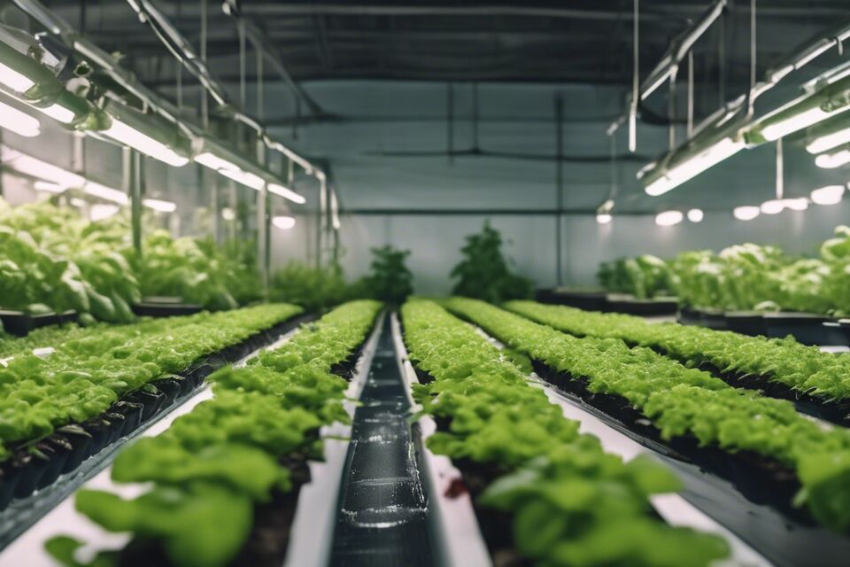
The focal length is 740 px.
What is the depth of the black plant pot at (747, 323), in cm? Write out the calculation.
Edge pixels: (724, 322), (764, 322)
Actual size ≈ 24.8 cm
Size in the image = 764 - 724 = 40 px
Depth = focal length · actual size / size in the image = 740 · 24.8 / 40 = 458.8 cm
